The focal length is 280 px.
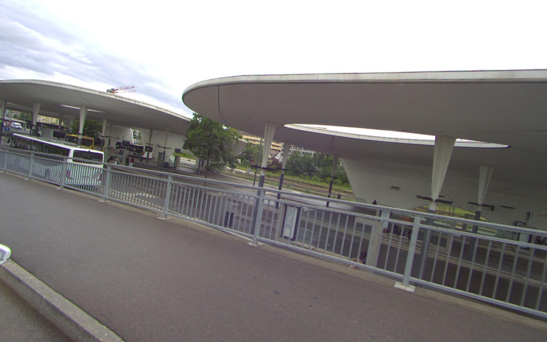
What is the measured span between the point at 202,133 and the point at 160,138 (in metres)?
44.5

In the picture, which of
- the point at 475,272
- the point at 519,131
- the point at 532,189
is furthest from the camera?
the point at 532,189

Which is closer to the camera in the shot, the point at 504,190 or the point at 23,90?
the point at 23,90

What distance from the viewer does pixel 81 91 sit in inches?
912

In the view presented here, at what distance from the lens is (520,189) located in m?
34.3

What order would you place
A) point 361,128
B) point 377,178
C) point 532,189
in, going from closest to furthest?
point 361,128
point 532,189
point 377,178

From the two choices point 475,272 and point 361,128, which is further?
point 475,272

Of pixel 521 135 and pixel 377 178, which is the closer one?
pixel 521 135

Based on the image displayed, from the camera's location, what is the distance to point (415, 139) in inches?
803

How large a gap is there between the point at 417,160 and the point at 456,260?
8899mm

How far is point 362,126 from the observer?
1324 centimetres

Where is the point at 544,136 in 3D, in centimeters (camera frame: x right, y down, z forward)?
(903, -136, 943)

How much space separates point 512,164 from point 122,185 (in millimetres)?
21543

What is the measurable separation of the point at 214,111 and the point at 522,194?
3845cm

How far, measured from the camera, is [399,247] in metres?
20.6

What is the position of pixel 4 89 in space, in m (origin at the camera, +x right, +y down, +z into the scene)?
(-27.62, -8.81, 28.74)

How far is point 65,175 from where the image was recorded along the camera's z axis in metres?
8.84

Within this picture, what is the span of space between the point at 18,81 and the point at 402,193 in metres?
45.8

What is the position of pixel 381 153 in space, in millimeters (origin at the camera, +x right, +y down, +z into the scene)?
(9111, -2102, 24051)

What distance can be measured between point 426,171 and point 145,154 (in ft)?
192

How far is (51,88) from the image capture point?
23.3 m

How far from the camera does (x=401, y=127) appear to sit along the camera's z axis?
39.3 feet

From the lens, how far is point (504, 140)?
1106 cm
